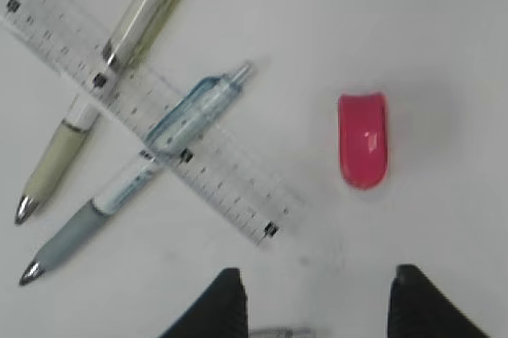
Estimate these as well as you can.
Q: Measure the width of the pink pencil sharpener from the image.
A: about 1.9 cm
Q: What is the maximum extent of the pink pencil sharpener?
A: about 3.8 cm
